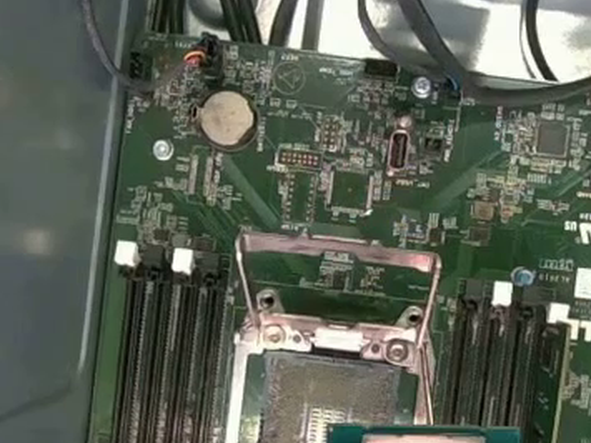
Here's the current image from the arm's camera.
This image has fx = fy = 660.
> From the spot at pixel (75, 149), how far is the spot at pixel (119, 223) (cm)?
About 3.9 centimetres.
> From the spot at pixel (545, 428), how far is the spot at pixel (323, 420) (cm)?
About 8.2 centimetres.
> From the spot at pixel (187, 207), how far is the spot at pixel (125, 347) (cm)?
About 5.8 centimetres.
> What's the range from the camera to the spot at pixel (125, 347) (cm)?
It's 25.9 centimetres away.
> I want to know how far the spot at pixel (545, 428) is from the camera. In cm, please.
Roughly 21.7 centimetres.
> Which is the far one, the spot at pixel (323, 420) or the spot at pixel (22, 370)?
The spot at pixel (323, 420) is farther.
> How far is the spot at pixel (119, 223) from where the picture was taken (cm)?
Close to 26.3 centimetres.
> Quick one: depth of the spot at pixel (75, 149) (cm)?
That's 23.4 centimetres.
